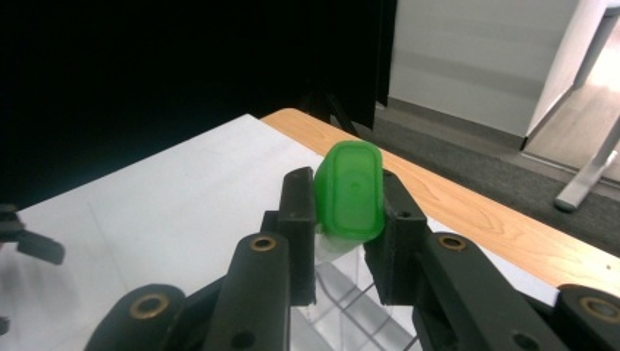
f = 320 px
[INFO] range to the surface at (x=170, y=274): 0.337 m
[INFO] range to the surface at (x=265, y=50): 1.233 m
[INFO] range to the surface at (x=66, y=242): 0.386 m
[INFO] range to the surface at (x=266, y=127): 0.568 m
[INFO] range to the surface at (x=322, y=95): 1.581 m
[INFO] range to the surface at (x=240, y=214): 0.399 m
